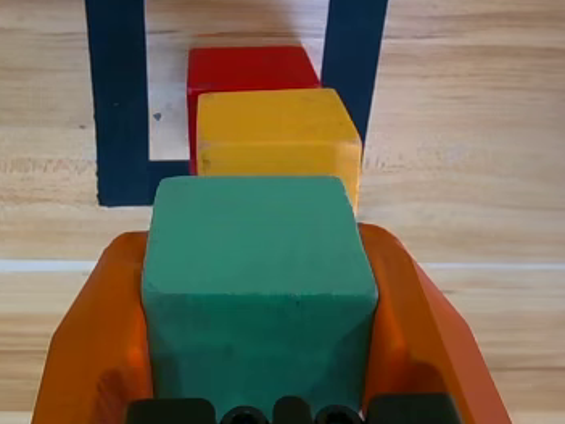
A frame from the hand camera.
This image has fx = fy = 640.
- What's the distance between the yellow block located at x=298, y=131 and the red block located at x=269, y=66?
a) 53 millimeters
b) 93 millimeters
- a
